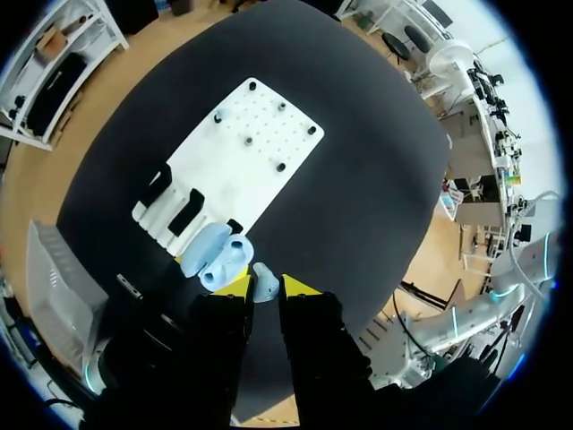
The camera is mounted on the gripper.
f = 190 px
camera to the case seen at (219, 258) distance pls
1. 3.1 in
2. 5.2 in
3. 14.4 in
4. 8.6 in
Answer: 2. 5.2 in
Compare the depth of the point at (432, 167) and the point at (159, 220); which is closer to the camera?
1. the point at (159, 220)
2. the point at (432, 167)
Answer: 1. the point at (159, 220)
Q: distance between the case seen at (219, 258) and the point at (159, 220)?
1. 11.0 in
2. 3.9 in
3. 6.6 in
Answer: 3. 6.6 in
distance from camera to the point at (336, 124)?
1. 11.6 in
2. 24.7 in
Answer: 1. 11.6 in
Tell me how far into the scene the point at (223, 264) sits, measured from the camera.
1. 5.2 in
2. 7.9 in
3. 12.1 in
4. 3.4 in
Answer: 1. 5.2 in
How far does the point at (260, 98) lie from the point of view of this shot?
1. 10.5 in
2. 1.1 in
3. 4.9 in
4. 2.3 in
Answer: 1. 10.5 in
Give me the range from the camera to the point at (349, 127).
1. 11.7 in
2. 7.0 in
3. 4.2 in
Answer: 1. 11.7 in
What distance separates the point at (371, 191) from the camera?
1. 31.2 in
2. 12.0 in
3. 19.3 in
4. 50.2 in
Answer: 2. 12.0 in
